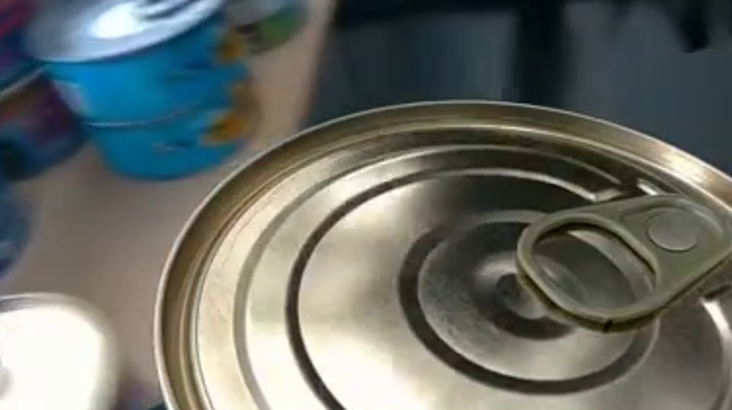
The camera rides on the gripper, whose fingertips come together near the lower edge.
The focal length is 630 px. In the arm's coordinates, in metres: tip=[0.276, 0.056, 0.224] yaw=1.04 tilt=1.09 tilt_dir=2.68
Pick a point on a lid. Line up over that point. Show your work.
Lid: pixel (522, 373)
Going straight down, the gripper lands at: (487, 399)
Offset right in the image: about 0.005 m
Offset up in the image: about -0.013 m (measured parallel to the ground, though from here the point appears above the landing spot)
Image right, in the arm's axes = (cos(yaw), sin(yaw)) = (cos(1.04), sin(1.04)) = (0.506, 0.862)
Image up, in the arm's axes = (-sin(yaw), cos(yaw)) = (-0.862, 0.506)
Move = offset right * image right + offset up * image up = 0.005 * (0.506, 0.862) + (-0.013) * (-0.862, 0.506) = (0.014, -0.002) m
Target = tip + move = (0.276, 0.056) + (0.014, -0.002) = (0.290, 0.054) m
Distance to move = sqrt(0.014^2 + (-0.002)^2) = 0.014 m
Lined up already (within 0.02 m)? 0.014 < 0.02, so yes
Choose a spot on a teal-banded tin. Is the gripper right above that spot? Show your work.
Teal-banded tin: pixel (170, 147)
Going straight down, the gripper lands at: (487, 399)
Offset right in the image: about -0.138 m
Offset up in the image: about 0.182 m
Image right, in the arm's axes = (cos(yaw), sin(yaw)) = (cos(1.04), sin(1.04)) = (0.506, 0.862)
Image up, in the arm's axes = (-sin(yaw), cos(yaw)) = (-0.862, 0.506)
Move = offset right * image right + offset up * image up = -0.138 * (0.506, 0.862) + 0.182 * (-0.862, 0.506) = (-0.227, -0.027) m
Target = tip + move = (0.276, 0.056) + (-0.227, -0.027) = (0.049, 0.029) m
Distance to move = sqrt((-0.227)^2 + (-0.027)^2) = 0.229 m
Lined up (within 0.02 m)? 0.229 >= 0.02, so no
